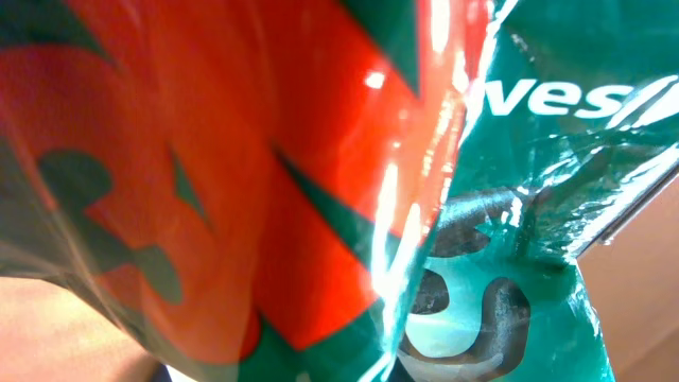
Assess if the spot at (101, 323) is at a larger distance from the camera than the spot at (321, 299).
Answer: Yes.
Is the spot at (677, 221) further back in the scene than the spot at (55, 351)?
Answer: Yes.
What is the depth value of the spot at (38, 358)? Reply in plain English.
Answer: The depth is 26.7 cm.
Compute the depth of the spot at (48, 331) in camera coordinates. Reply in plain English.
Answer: The spot at (48, 331) sits about 25.5 cm away.
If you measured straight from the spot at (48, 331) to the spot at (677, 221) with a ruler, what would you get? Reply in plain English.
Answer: About 99.0 cm, straight-line.
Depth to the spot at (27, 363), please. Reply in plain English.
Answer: It's about 26.2 cm away.
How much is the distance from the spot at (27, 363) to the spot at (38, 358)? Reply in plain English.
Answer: Straight line: 0.7 cm.
